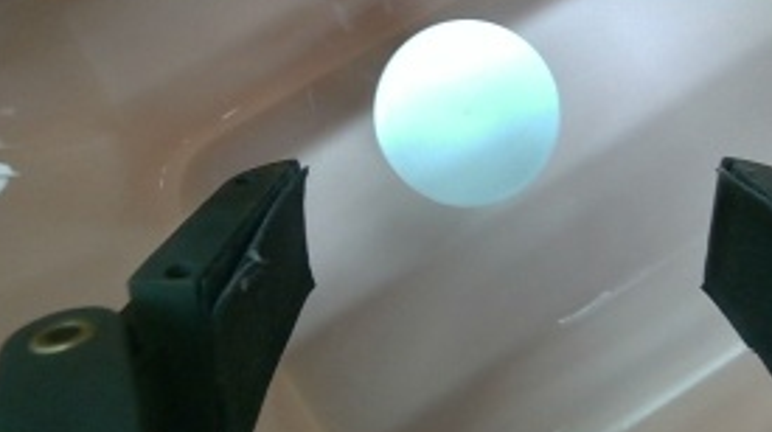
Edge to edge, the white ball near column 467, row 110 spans 4 centimetres.
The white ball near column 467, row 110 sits 13 centimetres from the camera.
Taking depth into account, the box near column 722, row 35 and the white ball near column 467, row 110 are 11 centimetres apart.
